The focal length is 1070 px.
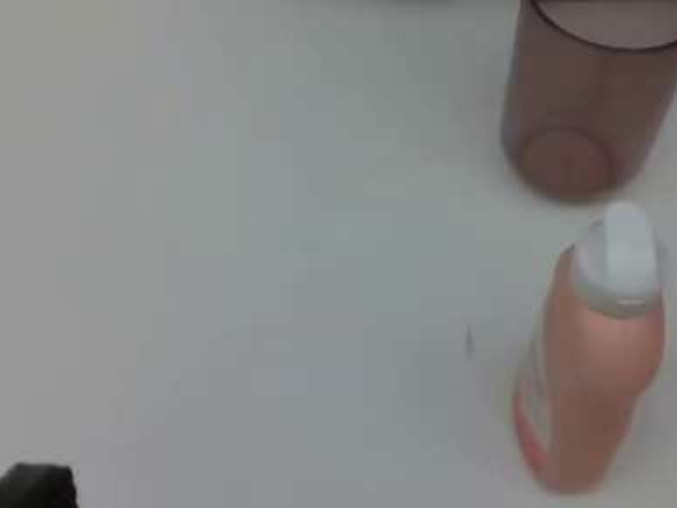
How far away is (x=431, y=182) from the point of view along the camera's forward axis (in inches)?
18.47

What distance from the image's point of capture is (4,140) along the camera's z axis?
0.48 meters

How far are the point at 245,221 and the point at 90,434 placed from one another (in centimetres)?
11.0

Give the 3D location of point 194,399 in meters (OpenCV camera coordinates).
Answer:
(-0.055, 0.055, 0.411)

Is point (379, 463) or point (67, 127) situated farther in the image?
point (67, 127)

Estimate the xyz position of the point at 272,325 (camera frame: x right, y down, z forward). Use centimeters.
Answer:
(-2.6, 2.9, 42.9)

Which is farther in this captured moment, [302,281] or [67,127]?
[67,127]

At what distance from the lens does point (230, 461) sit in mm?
397

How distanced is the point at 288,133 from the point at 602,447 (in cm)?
20.8

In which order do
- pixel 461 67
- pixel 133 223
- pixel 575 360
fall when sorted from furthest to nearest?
pixel 461 67, pixel 133 223, pixel 575 360

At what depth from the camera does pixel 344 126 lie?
1.594ft

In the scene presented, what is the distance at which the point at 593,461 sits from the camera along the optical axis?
1.181 feet

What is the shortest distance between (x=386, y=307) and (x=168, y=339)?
88 millimetres

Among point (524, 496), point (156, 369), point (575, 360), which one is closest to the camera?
point (575, 360)

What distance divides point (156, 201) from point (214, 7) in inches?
4.67

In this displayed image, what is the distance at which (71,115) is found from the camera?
1.595 feet

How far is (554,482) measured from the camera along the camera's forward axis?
1.248 ft

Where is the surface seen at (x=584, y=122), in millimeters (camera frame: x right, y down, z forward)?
(95, -51, 411)

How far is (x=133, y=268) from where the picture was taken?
44.2cm

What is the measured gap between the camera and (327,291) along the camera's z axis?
43.8 centimetres

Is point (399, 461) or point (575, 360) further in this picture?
point (399, 461)

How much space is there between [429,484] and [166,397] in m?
0.10

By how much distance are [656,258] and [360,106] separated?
0.729ft
